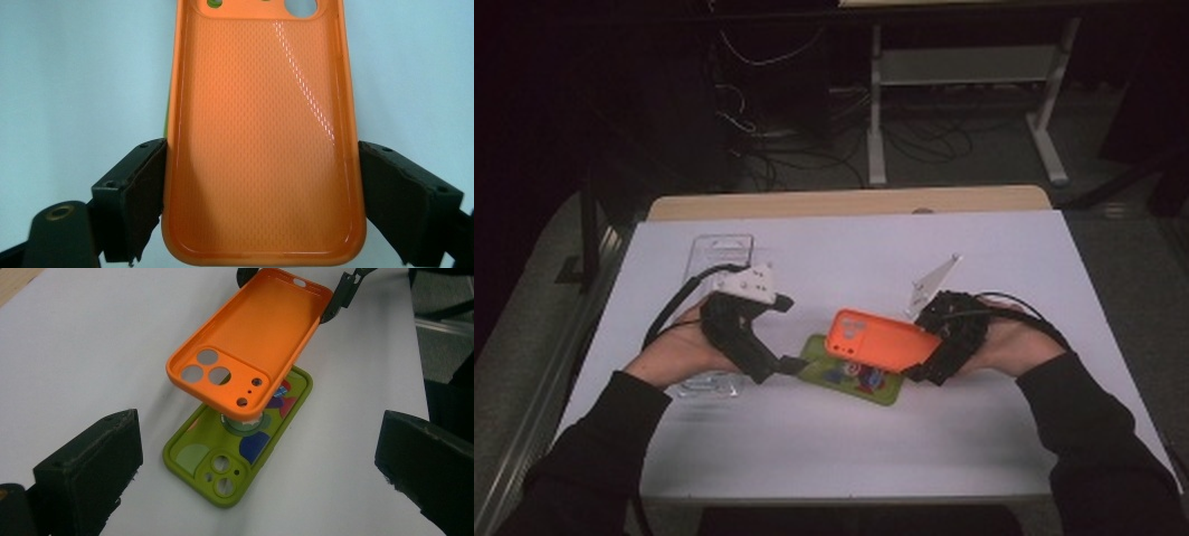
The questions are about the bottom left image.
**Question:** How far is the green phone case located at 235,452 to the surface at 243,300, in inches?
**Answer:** Roughly 5.1 in.

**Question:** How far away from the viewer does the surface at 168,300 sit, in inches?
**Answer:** It's roughly 12.3 in from the lens.

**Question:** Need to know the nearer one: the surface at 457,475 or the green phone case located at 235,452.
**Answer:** The surface at 457,475.

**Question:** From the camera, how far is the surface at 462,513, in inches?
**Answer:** It's roughly 2.5 in from the lens.

